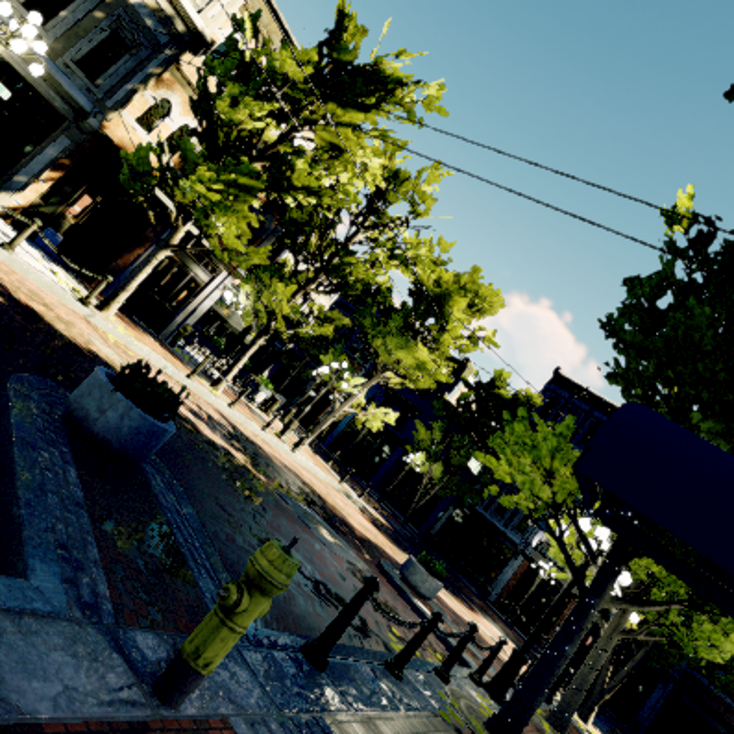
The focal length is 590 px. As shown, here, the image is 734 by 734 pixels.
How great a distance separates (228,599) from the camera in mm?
3355

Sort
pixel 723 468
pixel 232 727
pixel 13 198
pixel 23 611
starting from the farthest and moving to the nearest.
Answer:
pixel 13 198
pixel 723 468
pixel 232 727
pixel 23 611

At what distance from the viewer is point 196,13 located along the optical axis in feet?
51.1

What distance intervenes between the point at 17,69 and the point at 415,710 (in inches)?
614

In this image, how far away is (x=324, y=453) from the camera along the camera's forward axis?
129 feet

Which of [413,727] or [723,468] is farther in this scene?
[413,727]

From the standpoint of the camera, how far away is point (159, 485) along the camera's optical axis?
6.61 m

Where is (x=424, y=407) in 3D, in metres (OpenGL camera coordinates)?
(4.29, -2.71, -43.00)

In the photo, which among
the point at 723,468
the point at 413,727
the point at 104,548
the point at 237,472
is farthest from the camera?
the point at 237,472

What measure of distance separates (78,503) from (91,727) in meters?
2.11

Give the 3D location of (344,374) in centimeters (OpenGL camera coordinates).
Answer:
(-74, -15, -2206)

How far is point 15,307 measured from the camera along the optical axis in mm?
9283

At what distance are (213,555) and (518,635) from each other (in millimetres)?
28020

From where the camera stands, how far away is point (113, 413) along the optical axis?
5.97m

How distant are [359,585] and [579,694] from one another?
5.60 metres

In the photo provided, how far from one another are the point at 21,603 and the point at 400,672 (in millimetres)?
5040

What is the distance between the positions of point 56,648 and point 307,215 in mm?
16866

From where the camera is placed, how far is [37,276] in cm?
1235

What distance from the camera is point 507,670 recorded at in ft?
34.5

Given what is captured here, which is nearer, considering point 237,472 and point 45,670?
point 45,670

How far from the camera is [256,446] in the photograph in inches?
654

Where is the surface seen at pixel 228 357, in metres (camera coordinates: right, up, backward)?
(-5.68, 0.53, -25.08)

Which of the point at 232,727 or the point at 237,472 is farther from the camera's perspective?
the point at 237,472
